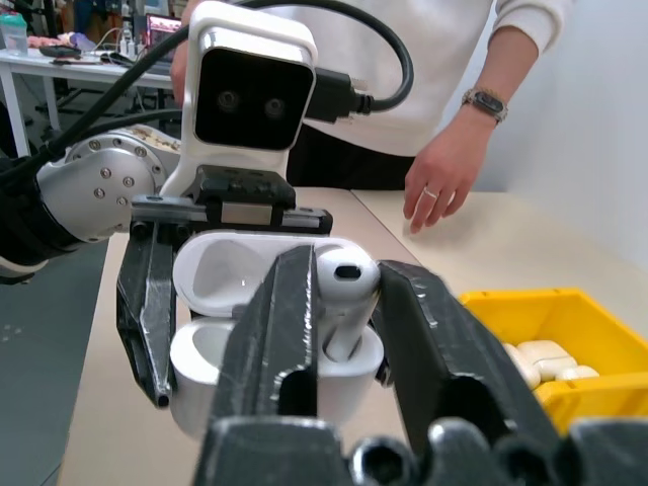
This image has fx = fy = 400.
Say the depth of the earbud at (344, 295). Reply in plain English.

Depth: 94 mm.

camera to pixel (210, 292) distance pls
Reply in plain English.

About 112 mm.

Compute the depth of pixel (352, 146) in camera coordinates. Reply in plain English.

I'd say 734 mm.

Which sits closer to the camera, pixel (529, 26) or pixel (263, 338), in this frame? Reply in plain English.

Pixel (263, 338), I think.

